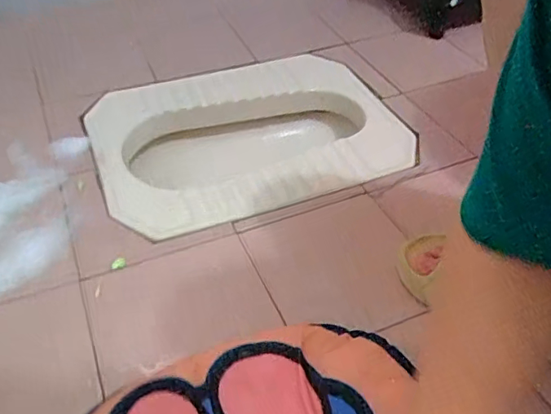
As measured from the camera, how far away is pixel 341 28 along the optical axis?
3.411ft

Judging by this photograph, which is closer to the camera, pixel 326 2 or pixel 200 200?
pixel 200 200

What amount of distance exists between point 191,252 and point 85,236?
0.14m

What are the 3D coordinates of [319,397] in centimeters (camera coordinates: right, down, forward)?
(4.2, 18.2, 48.1)

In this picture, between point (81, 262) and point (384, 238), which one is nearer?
point (81, 262)

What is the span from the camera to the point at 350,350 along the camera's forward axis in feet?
1.68

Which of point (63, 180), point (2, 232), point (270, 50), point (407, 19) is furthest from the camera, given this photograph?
point (407, 19)

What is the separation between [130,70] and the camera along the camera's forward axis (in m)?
0.85

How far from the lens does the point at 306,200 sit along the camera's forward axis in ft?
2.32

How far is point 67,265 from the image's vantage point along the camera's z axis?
23.99 inches

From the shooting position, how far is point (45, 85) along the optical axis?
0.87 metres

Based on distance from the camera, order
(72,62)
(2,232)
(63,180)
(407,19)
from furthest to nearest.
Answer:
(407,19)
(72,62)
(63,180)
(2,232)

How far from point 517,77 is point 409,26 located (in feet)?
3.04

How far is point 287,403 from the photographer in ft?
1.57

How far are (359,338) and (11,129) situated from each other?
65.9 centimetres

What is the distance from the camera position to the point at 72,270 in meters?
0.60

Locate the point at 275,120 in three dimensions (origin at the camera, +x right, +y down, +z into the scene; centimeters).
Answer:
(-0.1, -16.4, 94.8)

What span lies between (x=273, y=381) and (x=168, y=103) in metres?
0.61

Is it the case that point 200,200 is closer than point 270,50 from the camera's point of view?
Yes

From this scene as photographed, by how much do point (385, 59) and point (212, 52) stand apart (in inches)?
18.94

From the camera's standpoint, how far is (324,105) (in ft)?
3.14

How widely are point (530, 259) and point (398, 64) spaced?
965mm

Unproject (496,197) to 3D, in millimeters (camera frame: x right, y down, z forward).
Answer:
(144, -6, 326)
